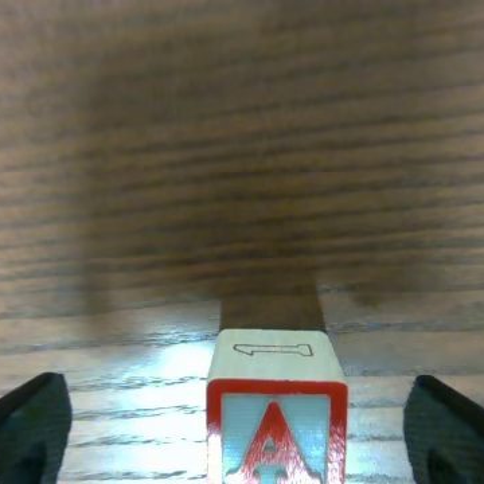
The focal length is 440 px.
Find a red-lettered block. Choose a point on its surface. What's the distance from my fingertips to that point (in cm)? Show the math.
Where the fingertips would meet: pixel (228, 397), depth ≈ 9.5 cm
Red-lettered block: pixel (276, 390), depth ≈ 8.9 cm
Forward = object depth - fingertip depth = 8.9 - 9.5 = -0.6 cm
Right of the fingertips ≈ 1.0 cm
Down from the fingertips ≈ -0.4 cm
Distance = √(forward² + right² + down²) = √((-0.6)² + 1.0² + (-0.4)²) = 1.2 cm
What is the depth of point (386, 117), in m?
0.112
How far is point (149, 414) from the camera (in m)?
0.127
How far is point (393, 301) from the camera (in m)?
0.118
